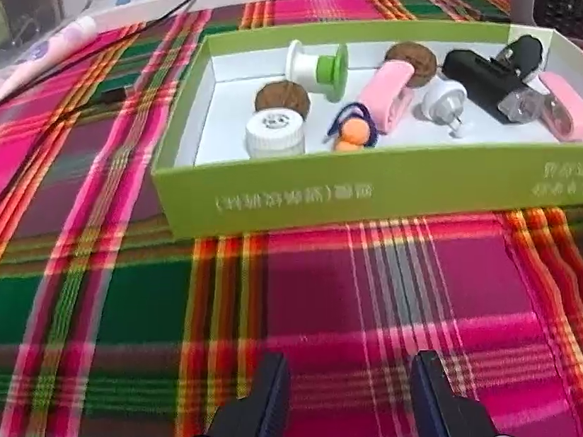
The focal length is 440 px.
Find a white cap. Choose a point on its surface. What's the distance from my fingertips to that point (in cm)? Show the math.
Where the fingertips would meet: pixel (348, 366), depth ≈ 13.1 cm
White cap: pixel (276, 131), depth ≈ 18.6 cm
Ahead = object depth - fingertip depth = 18.6 - 13.1 = 5.5 cm
Right of the fingertips ≈ -3.2 cm
Down from the fingertips ≈ -8.9 cm
Straight-line distance = sqrt(ahead^2 + right^2 + down^2) = sqrt(5.5^2 + (-3.2)^2 + (-8.9)^2) = 10.9 cm
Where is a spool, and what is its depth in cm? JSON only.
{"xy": [320, 73], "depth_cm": 22.5}
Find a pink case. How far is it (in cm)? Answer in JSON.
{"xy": [386, 96], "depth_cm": 20.3}
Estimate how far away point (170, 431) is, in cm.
11.9
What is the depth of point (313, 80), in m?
0.228
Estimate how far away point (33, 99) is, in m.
0.278
